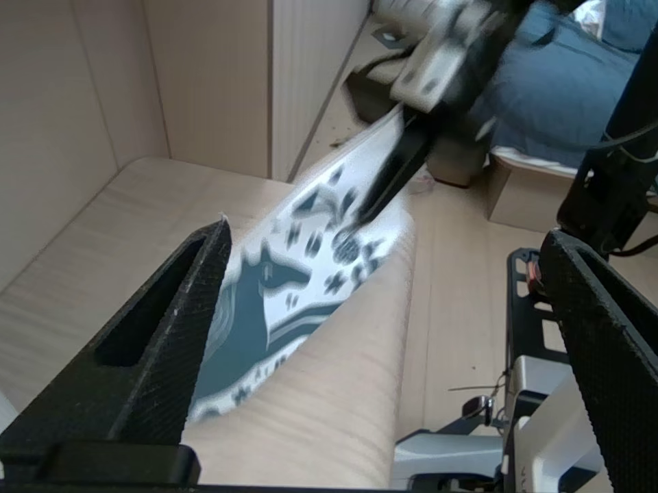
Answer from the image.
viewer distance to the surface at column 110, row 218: 47.3cm
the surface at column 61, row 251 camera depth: 43.7cm
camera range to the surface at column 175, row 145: 54.4cm
